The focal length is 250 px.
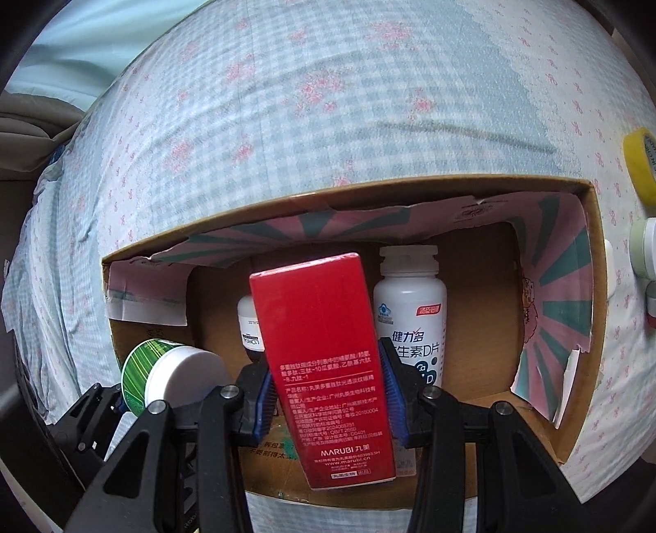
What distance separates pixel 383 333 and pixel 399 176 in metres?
0.113

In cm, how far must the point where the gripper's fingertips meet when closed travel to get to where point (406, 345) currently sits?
4.6

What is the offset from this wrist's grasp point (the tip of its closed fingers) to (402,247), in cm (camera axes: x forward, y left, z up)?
(1.5, -4.3, 5.6)

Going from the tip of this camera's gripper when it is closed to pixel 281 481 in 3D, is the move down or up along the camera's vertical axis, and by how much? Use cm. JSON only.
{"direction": "down", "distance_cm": 9.5}

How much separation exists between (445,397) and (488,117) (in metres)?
0.210

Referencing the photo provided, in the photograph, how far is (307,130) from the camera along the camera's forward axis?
0.182m

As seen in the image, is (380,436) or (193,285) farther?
(193,285)

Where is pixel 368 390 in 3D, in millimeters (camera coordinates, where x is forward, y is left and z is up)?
(85, -15, -40)

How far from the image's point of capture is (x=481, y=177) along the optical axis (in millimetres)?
74

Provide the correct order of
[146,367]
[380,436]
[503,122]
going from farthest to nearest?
[503,122] > [146,367] > [380,436]

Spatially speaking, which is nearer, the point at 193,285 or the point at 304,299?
the point at 304,299

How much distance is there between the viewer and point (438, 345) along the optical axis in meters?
0.138

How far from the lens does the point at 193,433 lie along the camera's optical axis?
0.064 meters

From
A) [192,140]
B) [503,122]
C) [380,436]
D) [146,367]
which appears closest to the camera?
[380,436]

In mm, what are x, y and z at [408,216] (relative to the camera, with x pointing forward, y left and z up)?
(105, -36, 29)

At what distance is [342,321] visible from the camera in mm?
86

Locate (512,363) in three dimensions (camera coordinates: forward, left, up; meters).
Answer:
(0.157, -0.151, -0.068)

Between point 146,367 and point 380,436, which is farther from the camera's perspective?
point 146,367

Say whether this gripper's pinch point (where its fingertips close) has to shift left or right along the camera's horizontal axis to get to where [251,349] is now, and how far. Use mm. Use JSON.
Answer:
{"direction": "left", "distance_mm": 53}

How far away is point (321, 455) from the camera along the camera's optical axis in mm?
86

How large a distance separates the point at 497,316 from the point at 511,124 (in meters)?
0.163

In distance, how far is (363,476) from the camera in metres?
0.085

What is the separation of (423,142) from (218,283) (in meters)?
0.209

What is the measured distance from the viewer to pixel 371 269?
176 millimetres

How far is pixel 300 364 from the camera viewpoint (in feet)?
0.282

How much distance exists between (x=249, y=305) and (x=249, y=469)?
12.0cm

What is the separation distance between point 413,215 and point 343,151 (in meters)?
0.107
